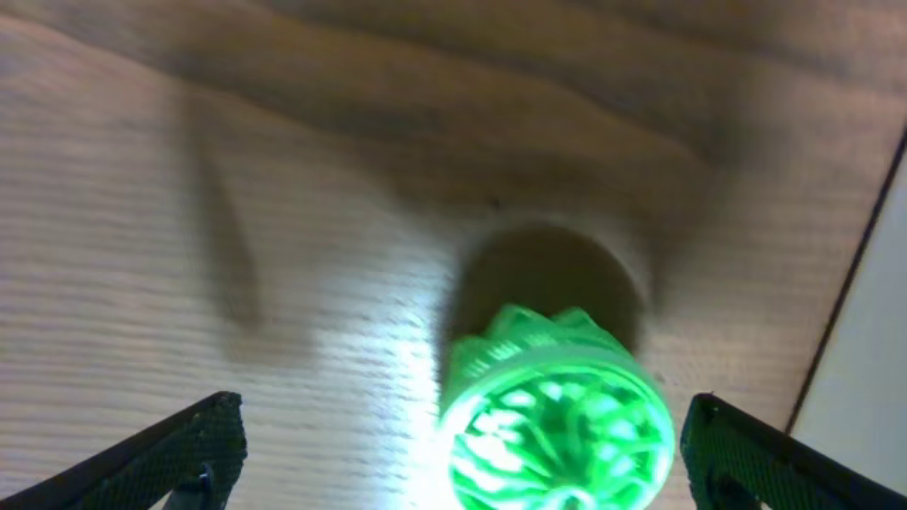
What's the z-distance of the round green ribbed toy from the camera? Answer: Roughly 3.5 inches.
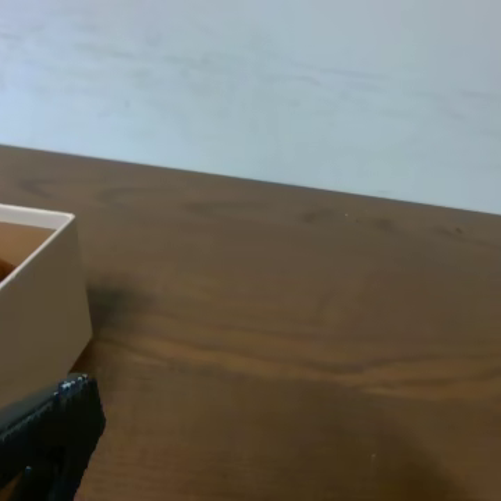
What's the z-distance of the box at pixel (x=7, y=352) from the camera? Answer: Roughly 8.8 inches.
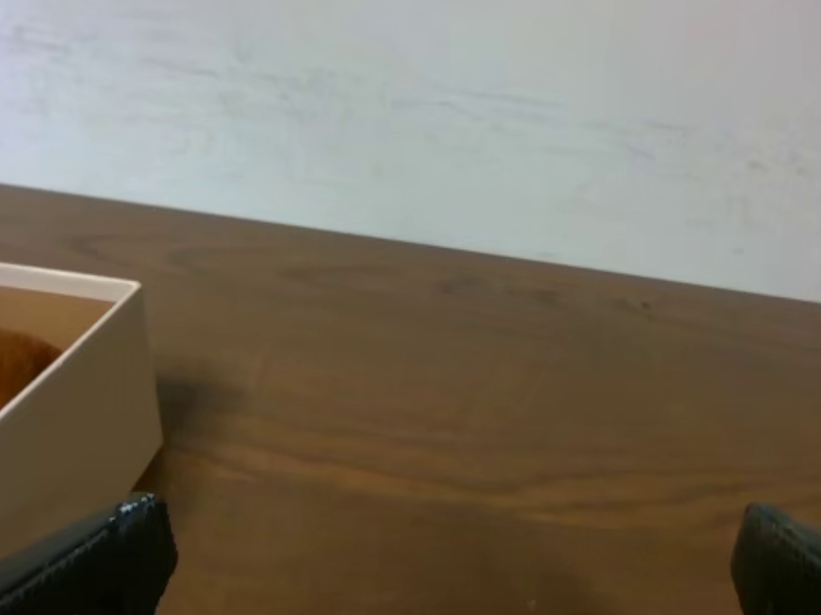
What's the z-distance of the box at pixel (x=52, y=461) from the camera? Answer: Roughly 8.8 inches.
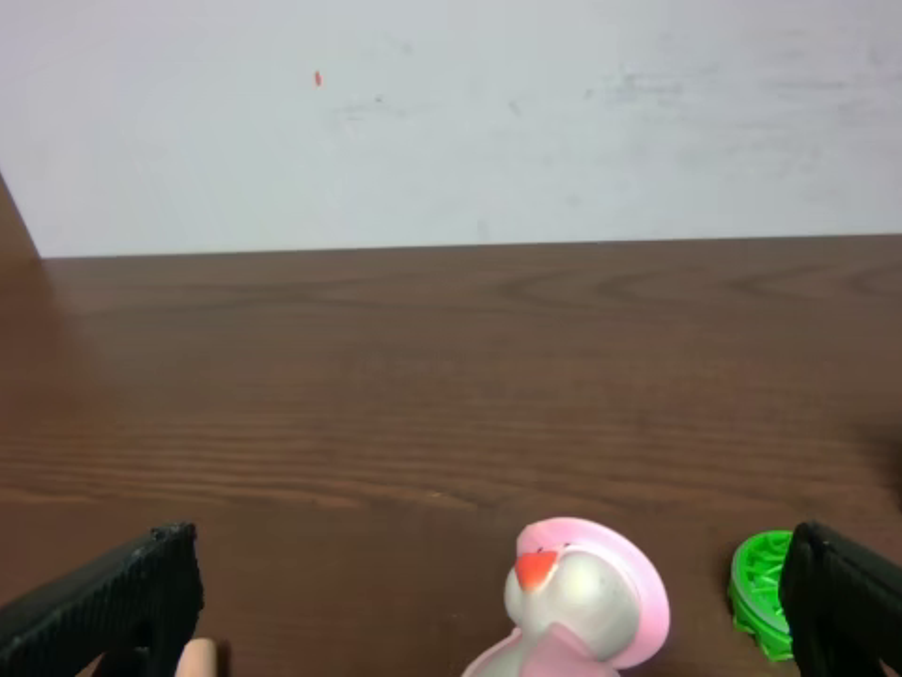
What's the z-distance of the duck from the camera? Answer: Roughly 8.9 inches.
